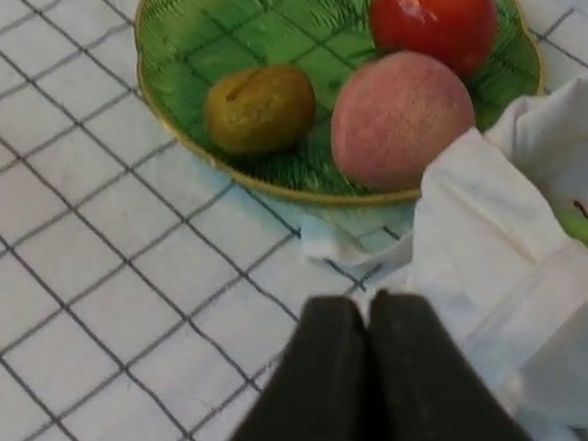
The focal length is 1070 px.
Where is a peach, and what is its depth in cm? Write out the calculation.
Location: (400, 116)
Edge pixels: (344, 173), (444, 66)
Size in the image = sqrt((444 - 344)**2 + (173 - 66)**2) = 146 px
Actual size ~ 8.0 cm
Depth = focal length * actual size / size in the image = 1070 * 8.0 / 146 = 58.6 cm
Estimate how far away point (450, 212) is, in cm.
50.0
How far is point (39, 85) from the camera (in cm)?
66.2
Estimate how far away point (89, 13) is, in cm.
71.2
